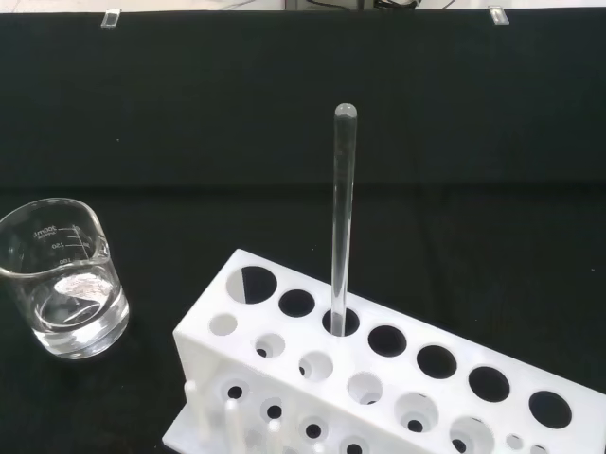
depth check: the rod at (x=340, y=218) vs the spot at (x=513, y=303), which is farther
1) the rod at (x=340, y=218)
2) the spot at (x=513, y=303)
2

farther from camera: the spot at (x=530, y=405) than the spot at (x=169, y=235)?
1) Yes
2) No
2

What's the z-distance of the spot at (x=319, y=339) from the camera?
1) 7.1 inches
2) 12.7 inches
2

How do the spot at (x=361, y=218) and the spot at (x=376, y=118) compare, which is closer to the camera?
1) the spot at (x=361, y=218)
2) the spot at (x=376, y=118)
1

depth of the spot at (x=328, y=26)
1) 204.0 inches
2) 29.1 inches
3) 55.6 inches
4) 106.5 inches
2

